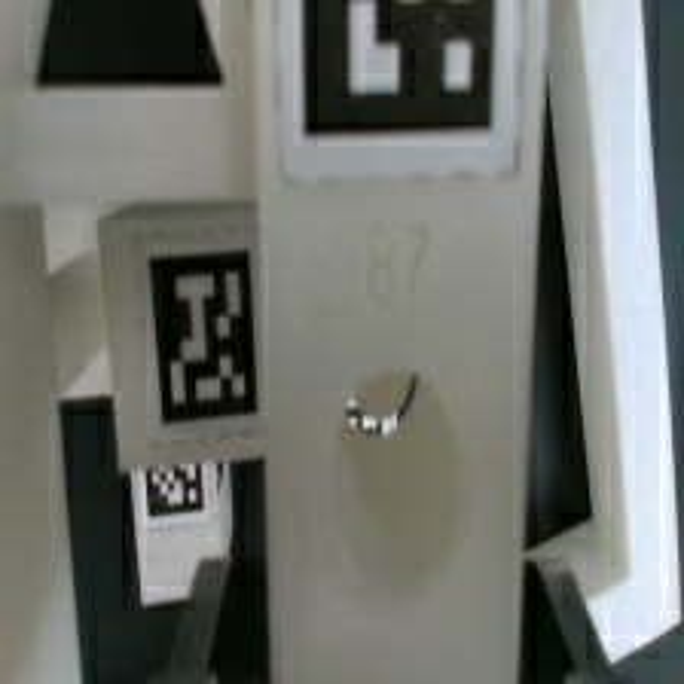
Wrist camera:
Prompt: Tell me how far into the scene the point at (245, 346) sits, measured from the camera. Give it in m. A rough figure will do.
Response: 0.10 metres, roughly.

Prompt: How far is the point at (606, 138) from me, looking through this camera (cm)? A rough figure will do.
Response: Roughly 17 centimetres from the viewpoint.

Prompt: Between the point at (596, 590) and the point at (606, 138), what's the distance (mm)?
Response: 101 millimetres or so.

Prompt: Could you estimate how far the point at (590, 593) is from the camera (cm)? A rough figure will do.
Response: That's 20 centimetres.

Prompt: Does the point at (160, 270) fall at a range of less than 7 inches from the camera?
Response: Yes

